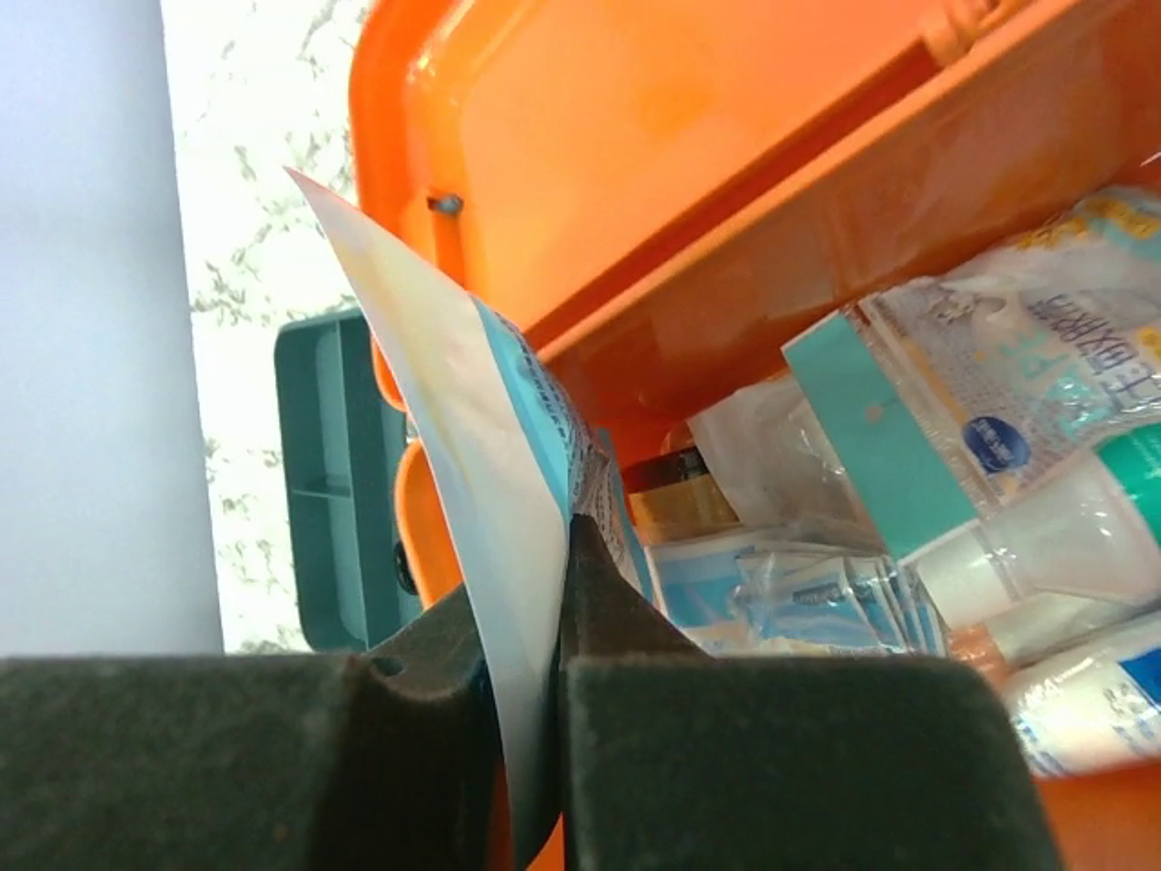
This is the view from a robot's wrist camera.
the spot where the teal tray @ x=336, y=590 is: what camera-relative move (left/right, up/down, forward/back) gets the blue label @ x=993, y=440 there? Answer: left 10.4in, down 4.0in and forward 12.5in
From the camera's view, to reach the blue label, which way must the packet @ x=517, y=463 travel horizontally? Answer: right
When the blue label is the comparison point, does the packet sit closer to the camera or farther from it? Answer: closer
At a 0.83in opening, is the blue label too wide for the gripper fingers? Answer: no
